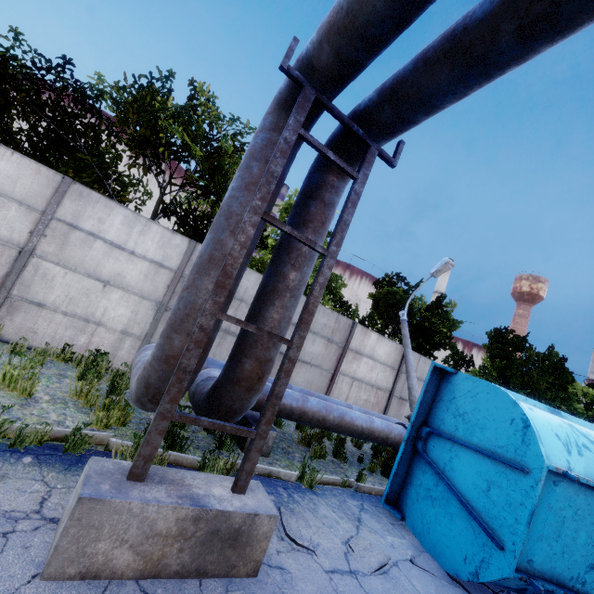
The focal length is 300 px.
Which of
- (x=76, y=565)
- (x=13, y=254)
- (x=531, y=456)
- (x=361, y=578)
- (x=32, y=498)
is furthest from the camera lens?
(x=13, y=254)

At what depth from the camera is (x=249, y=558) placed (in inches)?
110

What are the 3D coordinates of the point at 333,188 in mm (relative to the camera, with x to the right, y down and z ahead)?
(489, -1443, 3963)

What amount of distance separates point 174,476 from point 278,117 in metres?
4.05

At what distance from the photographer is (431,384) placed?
569 centimetres

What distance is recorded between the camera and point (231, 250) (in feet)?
9.41

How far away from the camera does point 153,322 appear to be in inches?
293

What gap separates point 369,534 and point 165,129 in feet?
38.3

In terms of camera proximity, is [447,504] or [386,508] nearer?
[447,504]

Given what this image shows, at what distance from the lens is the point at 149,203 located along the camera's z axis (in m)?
65.2

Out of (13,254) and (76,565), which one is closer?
(76,565)

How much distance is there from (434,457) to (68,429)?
18.3 ft

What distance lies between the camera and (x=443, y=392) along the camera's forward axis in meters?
5.53

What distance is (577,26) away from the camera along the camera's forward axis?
6.55 feet

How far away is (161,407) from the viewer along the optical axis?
2631 mm

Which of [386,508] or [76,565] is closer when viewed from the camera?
[76,565]

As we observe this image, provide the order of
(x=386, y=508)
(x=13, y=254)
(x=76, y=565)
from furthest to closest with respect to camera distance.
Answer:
(x=13, y=254), (x=386, y=508), (x=76, y=565)

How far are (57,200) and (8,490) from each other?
599cm

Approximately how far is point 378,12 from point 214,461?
17.7 ft

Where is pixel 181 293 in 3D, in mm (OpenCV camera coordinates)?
(-1295, -36, 3328)

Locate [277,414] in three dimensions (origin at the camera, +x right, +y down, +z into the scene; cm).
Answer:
(-38, 232, 588)

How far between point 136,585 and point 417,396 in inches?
377

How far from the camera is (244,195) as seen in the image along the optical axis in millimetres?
3439
